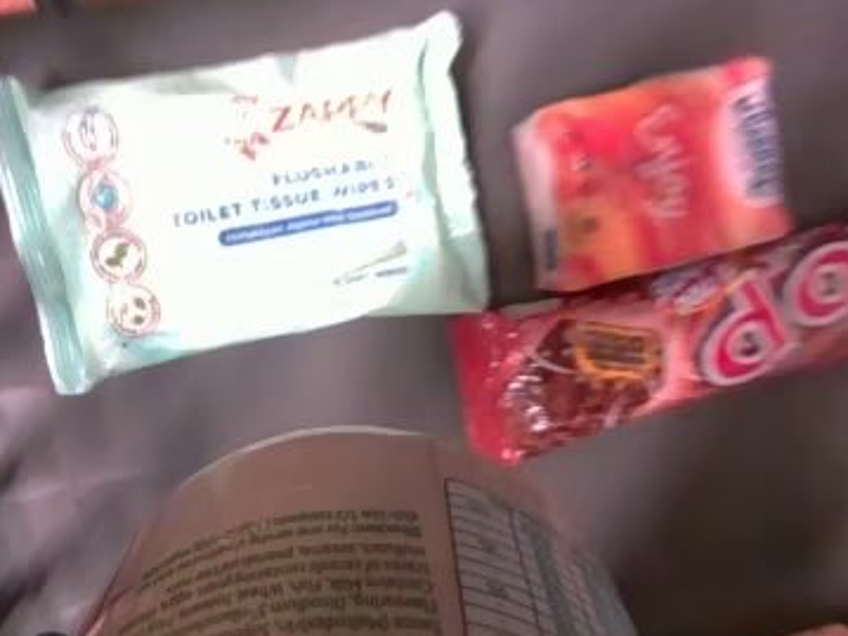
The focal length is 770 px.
Weighing the pale pink printed label against the red sweet wrapper for camera distance, the nearer is the pale pink printed label.
The orange packet has a depth from the camera of 21.6 centimetres.
To grasp the orange packet, the gripper must open about 5.2 centimetres.
Taking its longest dimension, the orange packet measures about 7.4 centimetres.
